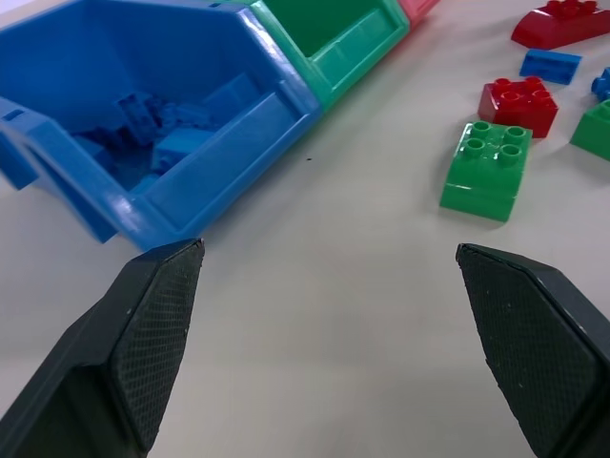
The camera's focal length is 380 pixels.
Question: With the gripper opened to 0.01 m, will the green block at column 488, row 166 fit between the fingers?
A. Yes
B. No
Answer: B. No

